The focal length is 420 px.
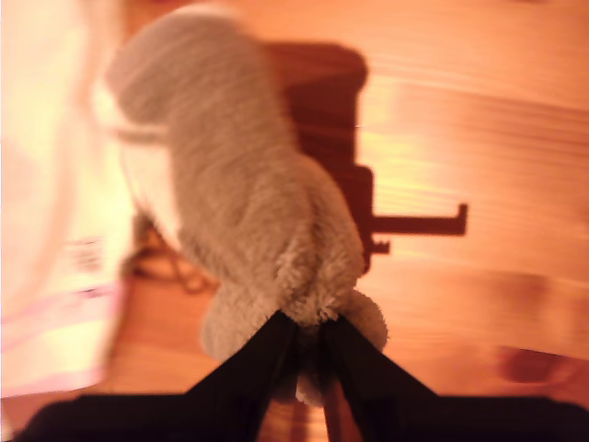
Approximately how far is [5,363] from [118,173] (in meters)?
0.162

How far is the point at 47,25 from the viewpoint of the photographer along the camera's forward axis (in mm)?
241

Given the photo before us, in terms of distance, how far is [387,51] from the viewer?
0.225m

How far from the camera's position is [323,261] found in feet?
0.360

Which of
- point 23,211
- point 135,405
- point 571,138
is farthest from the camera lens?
point 23,211

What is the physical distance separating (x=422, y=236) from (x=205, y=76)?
158mm

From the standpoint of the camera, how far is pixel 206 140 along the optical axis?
0.130 meters

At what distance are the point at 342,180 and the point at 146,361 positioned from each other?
0.176m

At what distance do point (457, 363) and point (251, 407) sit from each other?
223 millimetres

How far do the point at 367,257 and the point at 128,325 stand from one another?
0.529 ft

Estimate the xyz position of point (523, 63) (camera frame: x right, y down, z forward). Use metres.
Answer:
(0.116, -0.083, 0.220)

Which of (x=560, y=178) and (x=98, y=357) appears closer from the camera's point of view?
(x=560, y=178)

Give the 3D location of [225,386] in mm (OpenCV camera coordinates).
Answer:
(-14, 32, 81)

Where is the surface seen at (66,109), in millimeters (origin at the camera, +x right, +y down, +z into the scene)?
(-138, -66, 250)

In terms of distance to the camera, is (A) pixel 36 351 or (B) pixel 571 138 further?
(A) pixel 36 351

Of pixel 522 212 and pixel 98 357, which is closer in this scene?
pixel 522 212

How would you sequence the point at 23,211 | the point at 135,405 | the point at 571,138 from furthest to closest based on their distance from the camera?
the point at 23,211 > the point at 571,138 > the point at 135,405

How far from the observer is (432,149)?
233 mm

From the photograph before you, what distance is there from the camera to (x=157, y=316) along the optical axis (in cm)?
27.1

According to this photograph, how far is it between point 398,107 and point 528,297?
0.134 m

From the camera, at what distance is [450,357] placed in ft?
0.847

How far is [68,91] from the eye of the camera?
247mm

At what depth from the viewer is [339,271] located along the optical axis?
0.110 m
